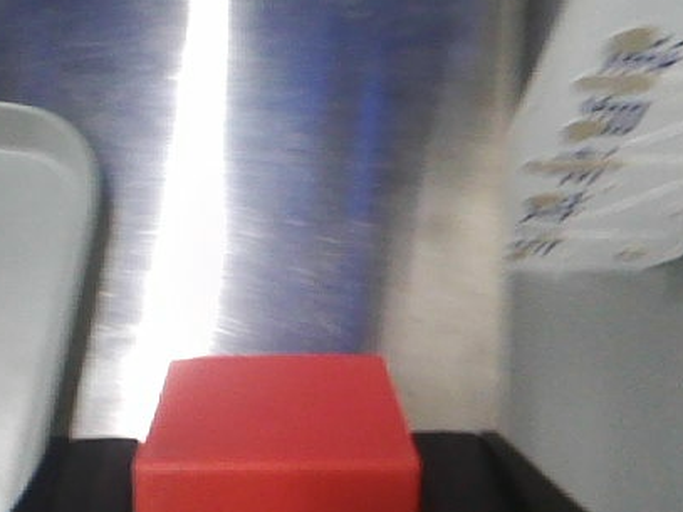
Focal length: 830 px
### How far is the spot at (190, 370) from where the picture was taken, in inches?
4.7 in.

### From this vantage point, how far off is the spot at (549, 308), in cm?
108.7 cm.

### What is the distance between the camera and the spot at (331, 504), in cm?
9.8 cm.

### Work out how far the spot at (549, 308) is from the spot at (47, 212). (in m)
0.896 m.

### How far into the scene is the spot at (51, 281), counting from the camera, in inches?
10.3 in.

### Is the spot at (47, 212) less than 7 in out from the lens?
No.

